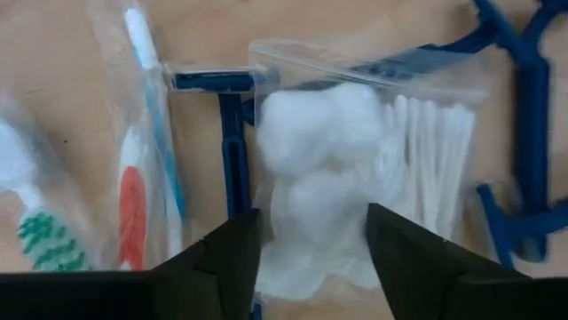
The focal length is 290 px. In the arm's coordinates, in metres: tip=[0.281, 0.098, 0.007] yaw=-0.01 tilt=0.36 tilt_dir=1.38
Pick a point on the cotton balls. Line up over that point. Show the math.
Cotton balls: at (311, 178)
Where the gripper would land: (312, 212)
Gap right in the picture ~ -0.002 m
Gap up in the picture ~ 0.013 m
Picture right, in the arm's axes = (cos(yaw), sin(yaw)) = (cos(-0.01), sin(-0.01)) = (1.000, -0.010)
Picture up, in the arm's axes = (-sin(yaw), cos(yaw)) = (0.010, 1.000)
Move = gap right * picture right + gap up * picture up = -0.002 * (1.000, -0.010) + 0.013 * (0.010, 1.000) = (-0.002, 0.013) m
New position = tip + move = (0.281, 0.098) + (-0.002, 0.013) = (0.279, 0.111) m
Length of the move = sqrt((-0.002)**2 + 0.013**2) = 0.013 m
Lined up before moving (within 0.02 m)? 0.013 < 0.02, so yes
